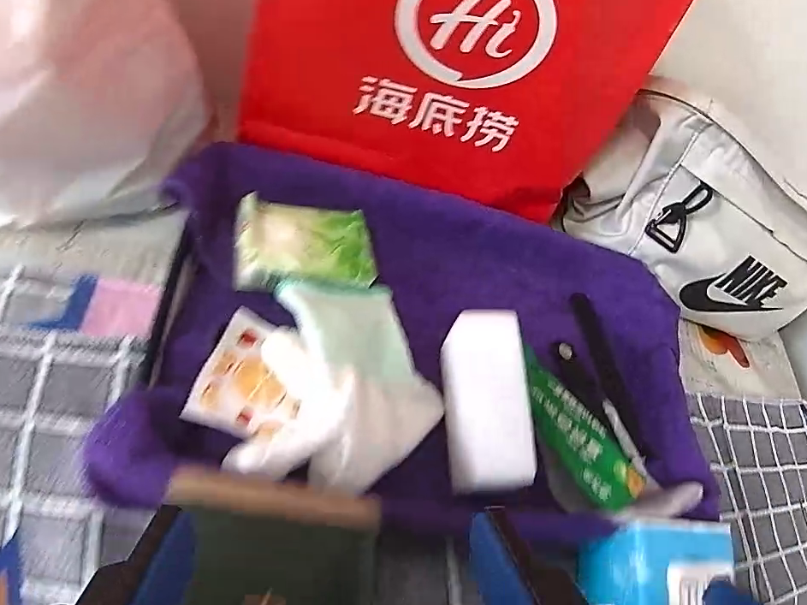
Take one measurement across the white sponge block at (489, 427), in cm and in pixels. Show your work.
Physical size ≈ 8.3 cm
Edges: (479, 311), (496, 491)
Apparent size = √((496 − 479)² + (491 − 311)²) = 181 px
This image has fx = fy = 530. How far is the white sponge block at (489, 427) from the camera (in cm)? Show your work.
Depth = focal length × physical size / apparent size = 530 × 8.3 / 181 = 24.3 cm
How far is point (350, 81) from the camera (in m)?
0.259
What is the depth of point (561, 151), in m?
0.288
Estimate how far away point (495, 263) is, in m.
0.343
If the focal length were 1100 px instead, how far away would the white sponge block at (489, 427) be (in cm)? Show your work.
Depth = focal length × physical size / apparent size = 1100 × 8.3 / 181 = 50.4 cm
